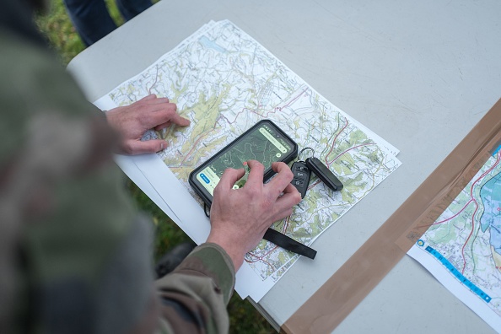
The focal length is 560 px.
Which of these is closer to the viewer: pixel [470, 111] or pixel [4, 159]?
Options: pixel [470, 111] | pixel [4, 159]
pixel [4, 159]
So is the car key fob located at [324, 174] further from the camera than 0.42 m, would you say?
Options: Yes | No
Yes
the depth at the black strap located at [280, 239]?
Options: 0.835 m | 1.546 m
0.835 m
